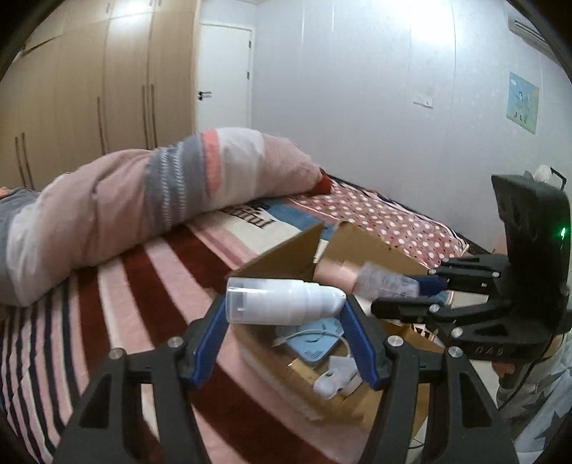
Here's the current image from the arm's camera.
Q1. Figure out whether the surface at column 446, row 145 or the surface at column 183, row 366 is nearer the camera.
(1) the surface at column 446, row 145 (2) the surface at column 183, row 366
A1. (2)

Q2. What's the 3D distance the surface at column 129, row 245 to the surface at column 220, row 152?
(1) 19.2 in (2) 12.9 in (3) 28.7 in (4) 42.9 in
A2. (2)

Q3. In terms of distance to the camera, which is greater: the surface at column 114, row 206 or the surface at column 229, row 79?
(1) the surface at column 114, row 206 (2) the surface at column 229, row 79
A3. (2)

Q4. what depth is the surface at column 220, row 152 at
(1) 27.4 in (2) 19.4 in
A4. (2)

Q5. depth of the surface at column 129, row 245
(1) 17.7 in (2) 30.5 in
A5. (1)

Q6. Let me know the depth of the surface at column 143, row 155.
(1) 32.7 in (2) 18.5 in
A6. (2)

Q7. Distance between the surface at column 143, row 155 and the surface at column 229, row 79 please
(1) 97.4 in (2) 67.1 in
A7. (1)

